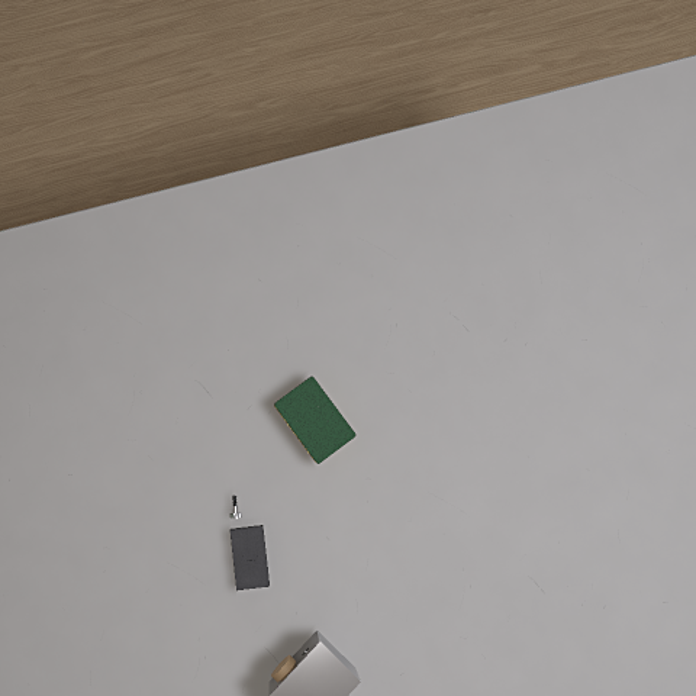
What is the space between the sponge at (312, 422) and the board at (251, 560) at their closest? ~3.9 inches
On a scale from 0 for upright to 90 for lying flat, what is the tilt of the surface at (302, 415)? ~90 deg
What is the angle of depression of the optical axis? ~82 deg
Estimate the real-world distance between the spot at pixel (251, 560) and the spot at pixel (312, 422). ~7.1 inches
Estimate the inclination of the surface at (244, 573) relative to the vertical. ~90 deg
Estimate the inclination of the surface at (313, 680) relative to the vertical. ~90 deg
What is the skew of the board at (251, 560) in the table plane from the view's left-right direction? ~83 deg
